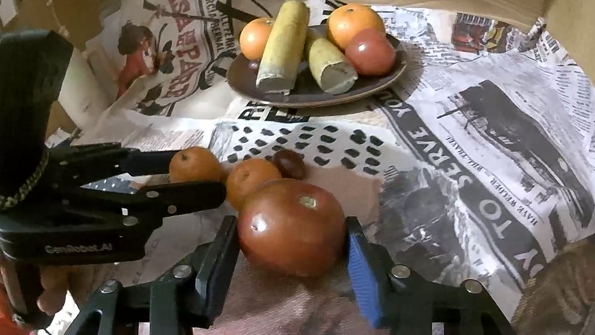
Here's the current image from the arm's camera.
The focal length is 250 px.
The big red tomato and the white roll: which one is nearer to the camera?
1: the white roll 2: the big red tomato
2: the big red tomato
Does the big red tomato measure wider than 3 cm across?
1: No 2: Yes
2: Yes
